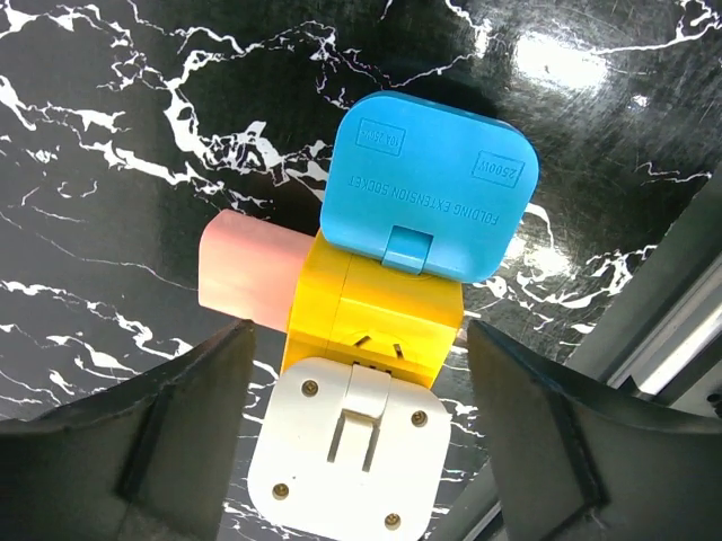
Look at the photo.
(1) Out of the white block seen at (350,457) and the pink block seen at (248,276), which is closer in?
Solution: The white block.
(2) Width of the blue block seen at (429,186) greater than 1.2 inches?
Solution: Yes.
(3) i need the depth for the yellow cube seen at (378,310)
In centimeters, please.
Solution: 15.1 centimeters.
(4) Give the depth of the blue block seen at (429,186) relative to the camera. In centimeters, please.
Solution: 14.2 centimeters.
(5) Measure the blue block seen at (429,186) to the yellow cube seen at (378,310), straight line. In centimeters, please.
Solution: 4.5 centimeters.
